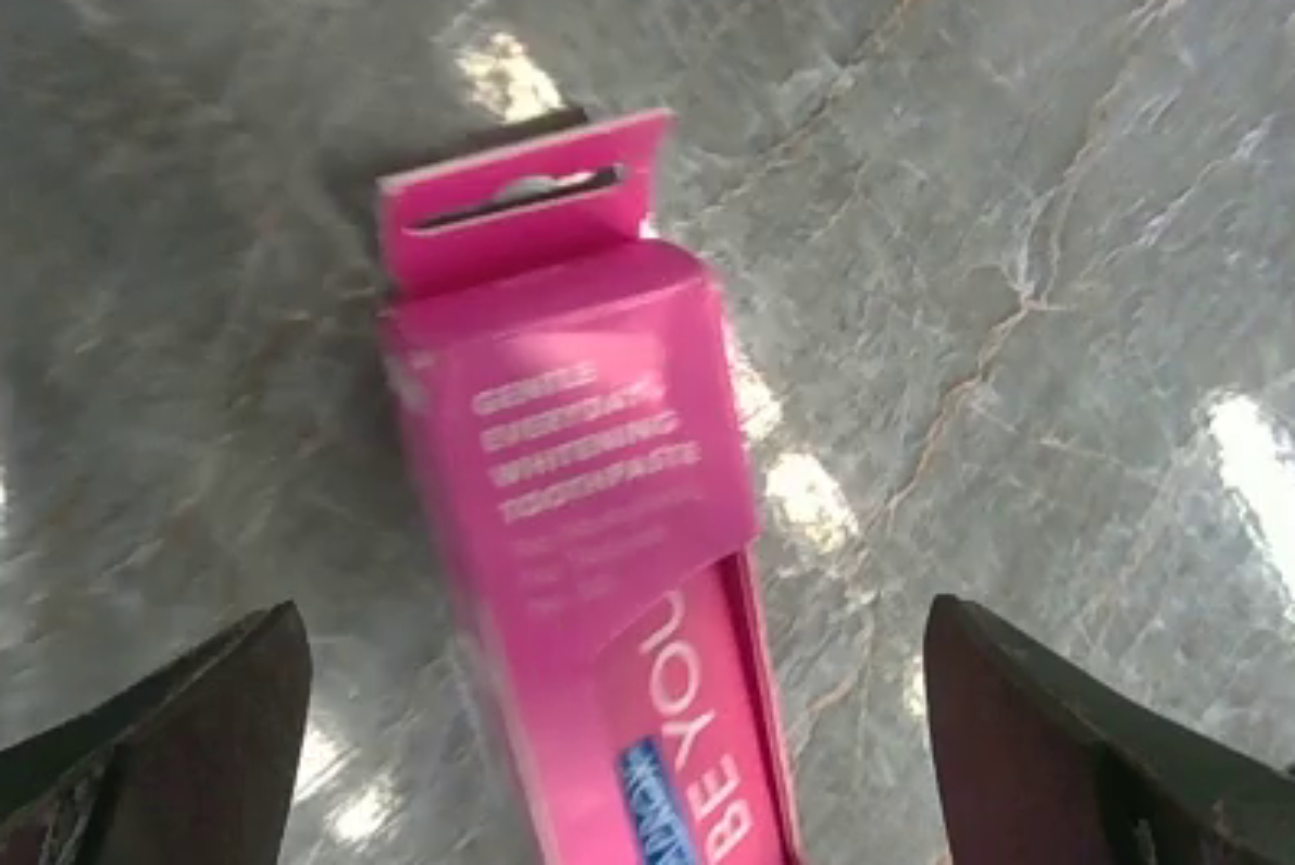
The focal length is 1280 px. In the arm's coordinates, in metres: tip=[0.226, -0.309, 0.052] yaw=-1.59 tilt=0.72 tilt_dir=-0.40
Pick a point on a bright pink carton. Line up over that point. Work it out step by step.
Bright pink carton: pixel (556, 341)
Going straight down, the gripper lands at: (597, 619)
Error right in the image ≈ -0.005 m
Error up in the image ≈ 0.034 m
Image right, in the arm's axes = (cos(yaw), sin(yaw)) = (cos(-1.59), sin(-1.59)) = (-0.019, -1.000)
Image up, in the arm's axes = (-sin(yaw), cos(yaw)) = (1.000, -0.019)
Move = error right × image right + error up × image up = -0.005 × (-0.019, -1.000) + 0.034 × (1.000, -0.019) = (0.034, 0.004) m
Target = tip + move = (0.226, -0.309) + (0.034, 0.004) = (0.260, -0.305) m
Length of the move = √(0.034² + 0.004²) = 0.034 m
Lined up already (within 0.02 m)? 0.034 ≥ 0.02, so no
